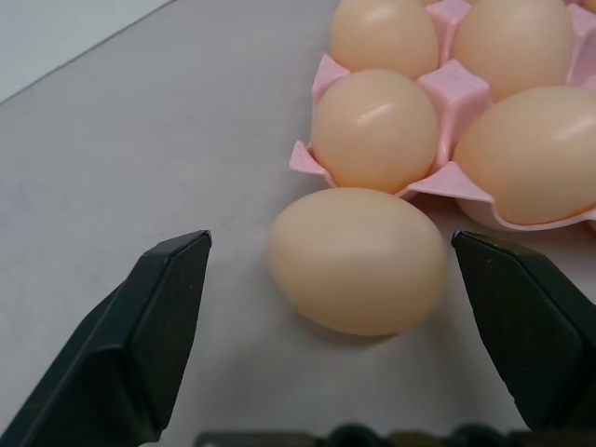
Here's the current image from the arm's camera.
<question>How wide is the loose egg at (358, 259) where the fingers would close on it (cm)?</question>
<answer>The width across the loose egg at (358, 259) works out to 4.3 cm.</answer>
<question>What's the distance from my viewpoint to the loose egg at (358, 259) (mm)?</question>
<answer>The camera sees the loose egg at (358, 259) at a depth of 81 mm.</answer>
